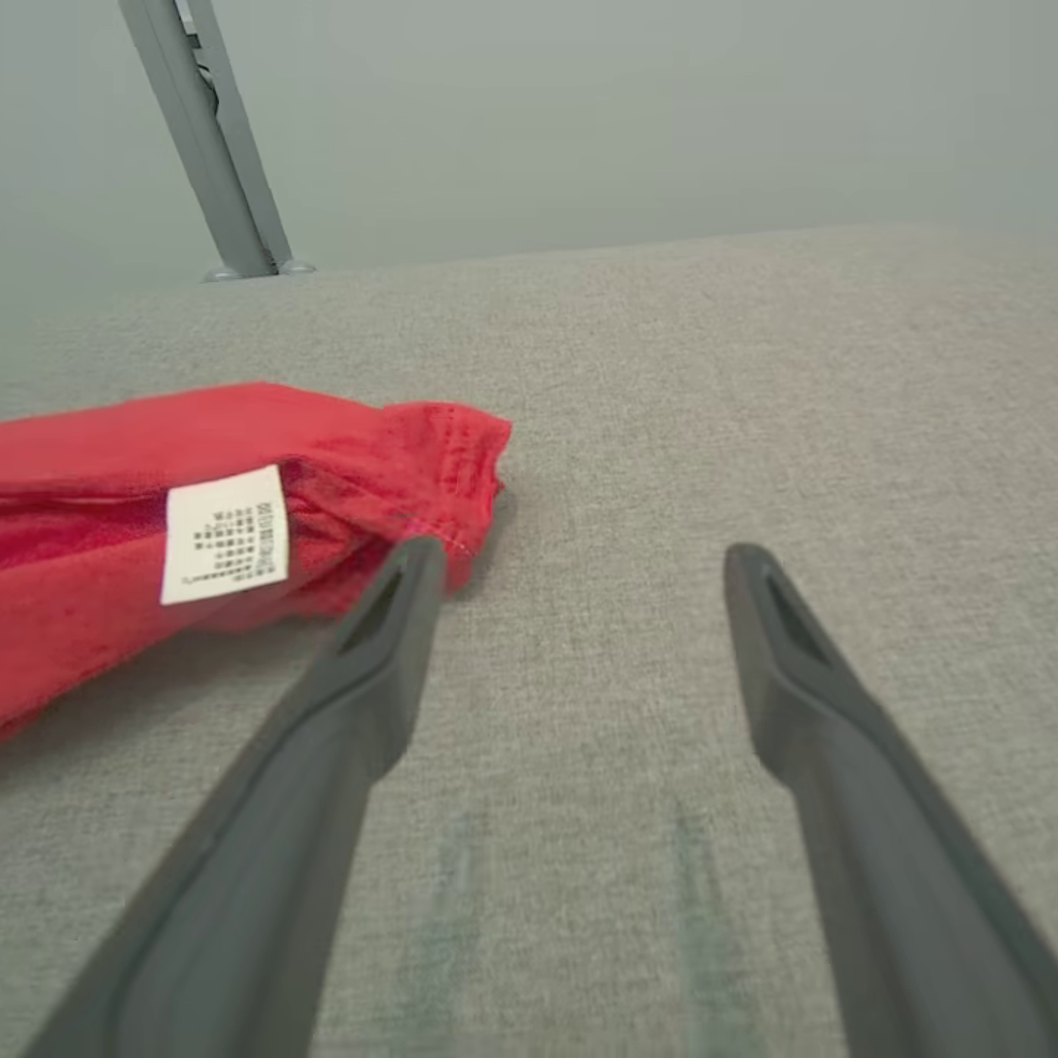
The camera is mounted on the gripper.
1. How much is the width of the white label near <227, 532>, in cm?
2.6
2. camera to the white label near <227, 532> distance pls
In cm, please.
15.4
